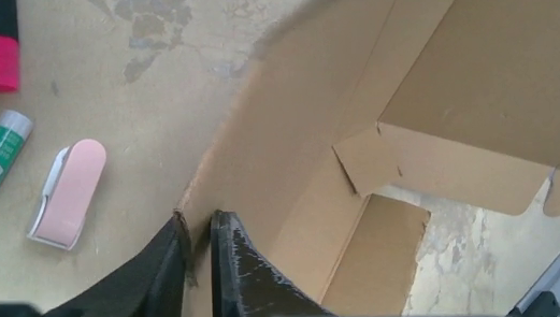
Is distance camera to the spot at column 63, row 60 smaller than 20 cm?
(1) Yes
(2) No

(2)

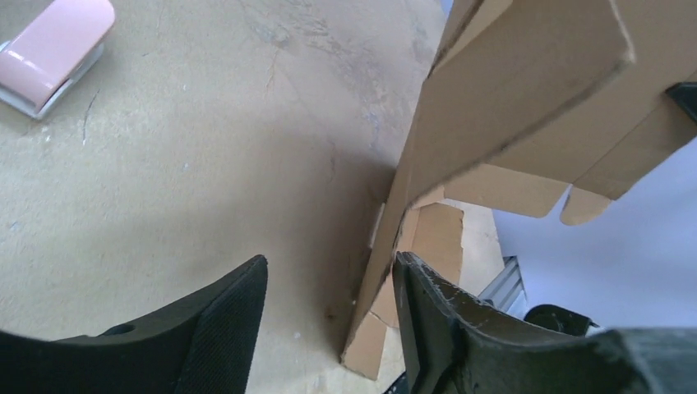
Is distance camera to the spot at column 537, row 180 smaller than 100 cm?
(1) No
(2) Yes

(2)

